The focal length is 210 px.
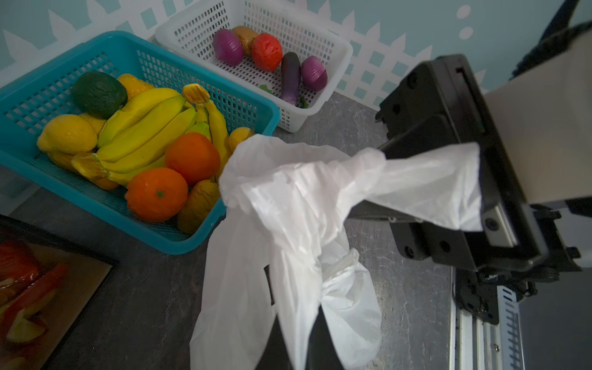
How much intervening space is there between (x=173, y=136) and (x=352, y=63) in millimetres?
449

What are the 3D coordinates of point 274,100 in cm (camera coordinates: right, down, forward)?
(-4.4, -13.0, 36.6)

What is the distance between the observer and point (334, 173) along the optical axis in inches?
2.83

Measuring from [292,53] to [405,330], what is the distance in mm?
585

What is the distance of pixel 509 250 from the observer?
0.316 feet

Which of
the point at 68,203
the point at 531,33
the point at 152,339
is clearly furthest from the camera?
the point at 531,33

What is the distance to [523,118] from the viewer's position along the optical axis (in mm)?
87

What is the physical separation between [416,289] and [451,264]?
30.8 cm

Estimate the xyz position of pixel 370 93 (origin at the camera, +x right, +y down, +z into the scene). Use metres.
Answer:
(0.196, -0.222, 0.575)

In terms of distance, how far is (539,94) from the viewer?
0.080m

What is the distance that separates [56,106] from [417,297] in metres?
0.671

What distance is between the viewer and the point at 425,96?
0.335 feet

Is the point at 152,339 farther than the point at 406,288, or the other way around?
the point at 406,288

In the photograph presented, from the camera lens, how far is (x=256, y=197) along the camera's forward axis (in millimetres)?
66

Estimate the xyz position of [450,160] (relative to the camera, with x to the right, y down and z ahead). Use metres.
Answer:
(0.055, -0.006, 0.076)

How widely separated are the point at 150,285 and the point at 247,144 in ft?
1.035

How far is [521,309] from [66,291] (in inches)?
28.27

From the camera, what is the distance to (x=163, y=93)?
376 millimetres

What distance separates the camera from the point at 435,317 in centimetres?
34.9

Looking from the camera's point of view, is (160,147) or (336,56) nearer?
(160,147)

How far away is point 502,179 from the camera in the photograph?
0.096m

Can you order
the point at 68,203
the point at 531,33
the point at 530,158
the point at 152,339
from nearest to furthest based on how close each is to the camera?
1. the point at 530,158
2. the point at 152,339
3. the point at 68,203
4. the point at 531,33

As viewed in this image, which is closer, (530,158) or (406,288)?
(530,158)
